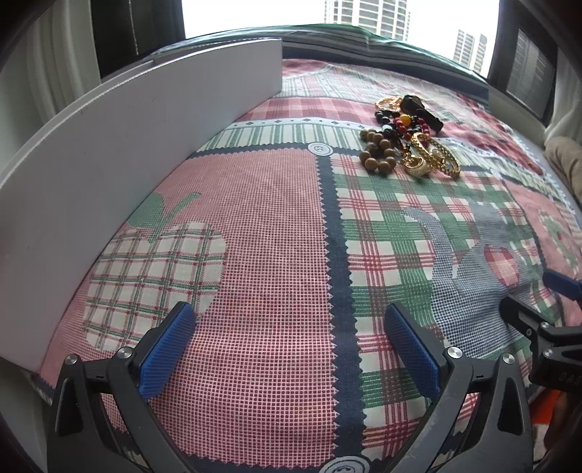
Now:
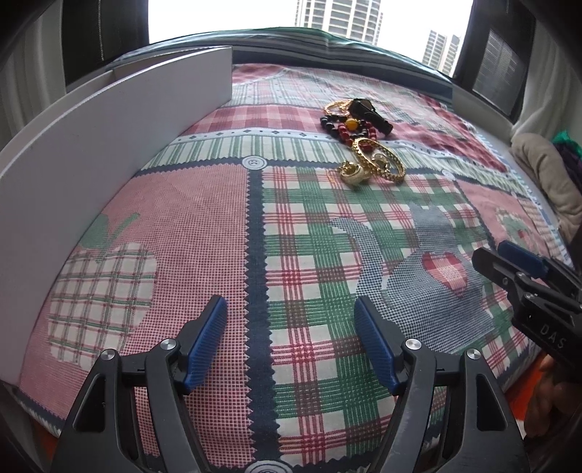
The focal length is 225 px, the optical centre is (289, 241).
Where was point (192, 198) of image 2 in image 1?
[260, 179]
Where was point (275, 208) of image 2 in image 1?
[348, 194]
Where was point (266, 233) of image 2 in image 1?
[342, 217]
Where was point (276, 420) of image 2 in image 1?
[364, 410]
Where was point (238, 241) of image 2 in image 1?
[316, 223]
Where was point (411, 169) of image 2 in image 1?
[464, 166]
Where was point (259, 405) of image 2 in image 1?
[345, 396]
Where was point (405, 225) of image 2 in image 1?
[467, 218]
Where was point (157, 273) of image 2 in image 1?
[226, 254]
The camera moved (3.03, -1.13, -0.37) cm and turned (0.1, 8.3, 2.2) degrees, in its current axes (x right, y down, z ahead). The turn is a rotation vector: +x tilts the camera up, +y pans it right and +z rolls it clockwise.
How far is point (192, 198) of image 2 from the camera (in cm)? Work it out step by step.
Match in image 1: (260, 179)
Lens distortion: too large to triangulate
Depth by eye ~ 16.8 cm
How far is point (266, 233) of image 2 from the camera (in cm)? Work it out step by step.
Match in image 1: (342, 217)
Lens distortion: small
Corrected for the turn = (342, 217) rotated by (-0.1, -8.3, -2.2) degrees = (308, 217)
Shift in x = 308 - 266 = 42 px
Pixels from centre = 308 - 289 = 19 px
Depth = (focal length * move right - pixels from centre * move ahead) / shift = (225 * 3.03 - 19 * (-0.37)) / 42 = (681.75 - (-7.03)) / 42 = 688.78 / 42 = 16.4 cm
